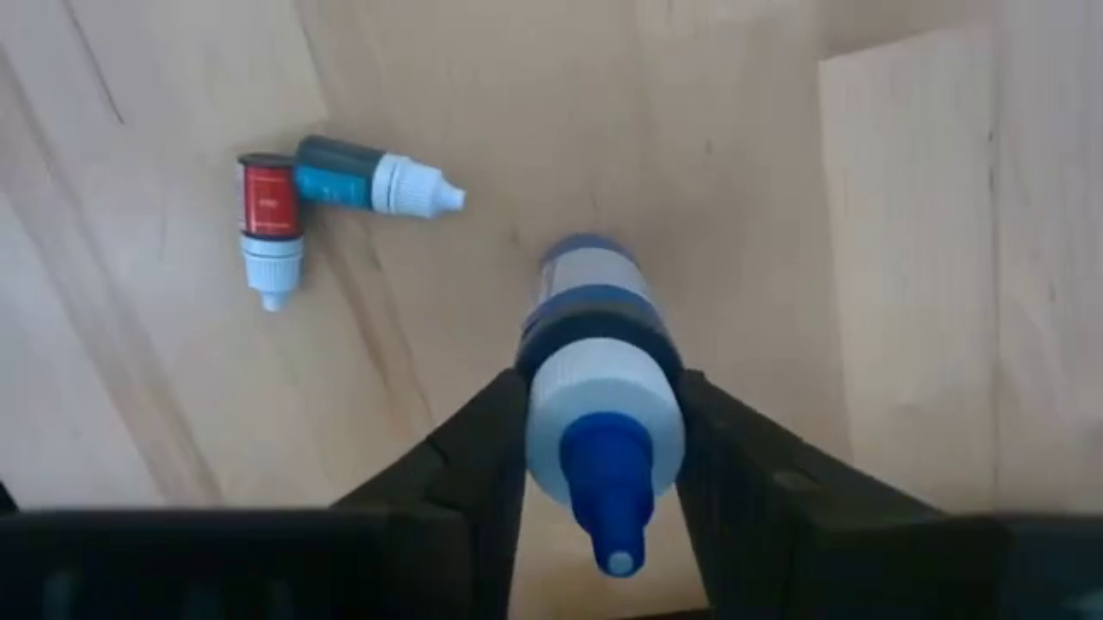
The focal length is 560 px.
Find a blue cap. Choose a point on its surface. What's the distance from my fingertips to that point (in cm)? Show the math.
Where the fingertips would meet: at (606, 404), depth: about 10.9 cm
Blue cap: at (607, 441), depth: about 8.5 cm
Forward = object depth - fingertip depth = 8.5 - 10.9 = -2.4 cm
Right of the fingertips: about -0.2 cm
Down from the fingertips: about 0.1 cm
Total distance = sqrt(forward^2 + right^2 + down^2) = sqrt((-2.4)^2 + (-0.2)^2 + 0.1^2) = 2.4 cm
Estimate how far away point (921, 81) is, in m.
0.154
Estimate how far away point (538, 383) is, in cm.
9.5
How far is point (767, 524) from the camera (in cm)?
7.1
